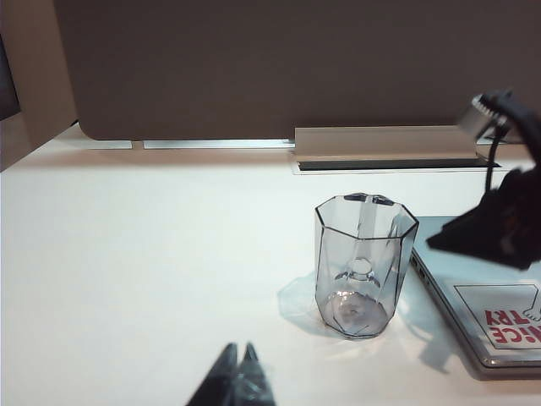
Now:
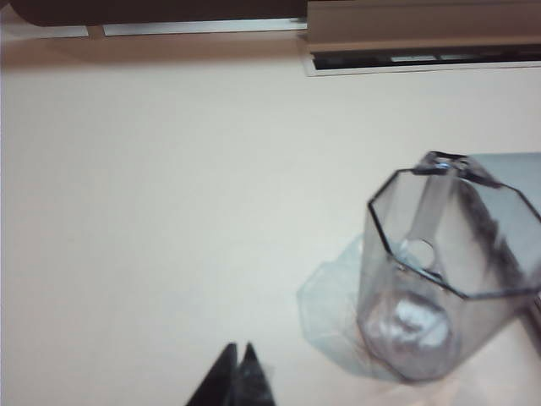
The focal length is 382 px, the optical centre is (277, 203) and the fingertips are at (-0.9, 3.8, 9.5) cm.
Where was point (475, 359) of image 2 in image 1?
[396, 328]
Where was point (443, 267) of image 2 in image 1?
[375, 269]
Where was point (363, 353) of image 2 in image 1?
[321, 324]
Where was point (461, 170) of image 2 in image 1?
[374, 198]
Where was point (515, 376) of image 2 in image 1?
[423, 337]
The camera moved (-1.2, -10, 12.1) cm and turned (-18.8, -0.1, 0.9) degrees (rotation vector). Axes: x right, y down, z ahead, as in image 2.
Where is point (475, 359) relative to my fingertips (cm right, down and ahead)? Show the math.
In image 1: (396, 328)
Lens distortion: small
With the camera's turn undone = (396, 328) rotated by (18.8, 0.1, -0.9) degrees = (392, 197)
Shift in y = 197 - 359 = -162 px
Pixels from centre = 197 - 203 = -6 px
Depth = (focal length × move down - pixels from centre × move ahead) / shift = (382 × (-10) - (-6) × 12.1) / (-162) = (-3820 - (-72.6)) / (-162) = -3747.4 / (-162) = 23.1 cm
Right of the camera ≈ 11.8 cm
Down from the camera ≈ 9.3 cm
Offset = (right, down, depth) - fingertips = (11.8, 9.3, 23.1) - (-0.9, 3.8, 9.5) = (12.7, 5.5, 13.6) cm
Between the fingers? no
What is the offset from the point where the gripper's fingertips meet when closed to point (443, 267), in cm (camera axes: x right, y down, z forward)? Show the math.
In image 1: (375, 269)
Lens distortion: small
With the camera's turn undone = (375, 269) rotated by (18.8, 0.1, -0.9) degrees = (376, 141)
Shift in y = 141 - 267 = -126 px
Pixels from centre = 141 - 203 = -62 px
Depth = (focal length × move down - pixels from centre × move ahead) / shift = (382 × (-10) - (-62) × 12.1) / (-126) = (-3820 - (-750.2)) / (-126) = -3069.8 / (-126) = 24.4 cm
Right of the camera = (x - centre x) × depth / focal length = (443 - 277) × 24.4 / 382 = 10.6 cm
Down from the camera = (y - centre y) × depth / focal length = (267 - 203) × 24.4 / 382 = 4.1 cm
Offset = (right, down, depth) - fingertips = (10.6, 4.1, 24.4) - (-0.9, 3.8, 9.5) = (11.5, 0.3, 14.9) cm
Between the fingers? no
